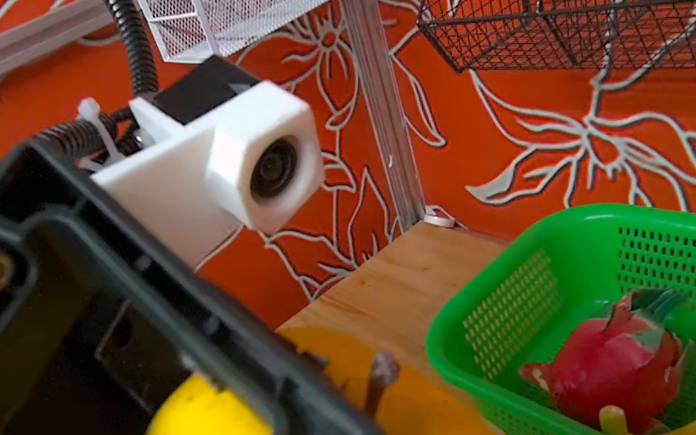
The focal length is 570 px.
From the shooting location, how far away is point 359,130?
867 mm

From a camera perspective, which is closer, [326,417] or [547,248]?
[326,417]

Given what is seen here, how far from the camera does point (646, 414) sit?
1.473 feet

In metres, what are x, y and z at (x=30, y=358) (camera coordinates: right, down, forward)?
(-0.055, 0.023, 0.091)

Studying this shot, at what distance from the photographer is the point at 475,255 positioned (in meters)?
0.777

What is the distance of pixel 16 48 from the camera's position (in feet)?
1.850

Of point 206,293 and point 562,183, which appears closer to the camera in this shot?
point 206,293

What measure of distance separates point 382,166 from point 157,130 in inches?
29.79

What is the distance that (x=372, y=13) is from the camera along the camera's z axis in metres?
0.808

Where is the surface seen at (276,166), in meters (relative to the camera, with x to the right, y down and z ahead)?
(-0.022, -0.014, 0.171)

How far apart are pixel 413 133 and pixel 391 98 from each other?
5.8 centimetres

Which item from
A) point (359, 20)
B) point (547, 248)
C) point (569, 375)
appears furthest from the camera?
point (359, 20)

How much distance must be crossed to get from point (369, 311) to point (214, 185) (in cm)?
59.7

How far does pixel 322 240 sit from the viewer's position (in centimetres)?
85.5

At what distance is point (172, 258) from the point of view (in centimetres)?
8.9

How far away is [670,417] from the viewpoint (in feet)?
1.572

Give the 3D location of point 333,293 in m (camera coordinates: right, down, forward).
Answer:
(-0.024, 0.102, 0.799)

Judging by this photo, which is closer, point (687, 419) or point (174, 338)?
point (174, 338)

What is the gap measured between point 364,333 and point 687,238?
34.7cm

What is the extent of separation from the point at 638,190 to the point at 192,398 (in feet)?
2.091

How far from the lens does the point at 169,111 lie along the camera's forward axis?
0.517 ft

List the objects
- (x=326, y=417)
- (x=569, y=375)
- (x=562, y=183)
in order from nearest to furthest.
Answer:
(x=326, y=417)
(x=569, y=375)
(x=562, y=183)

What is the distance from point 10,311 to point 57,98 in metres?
0.593
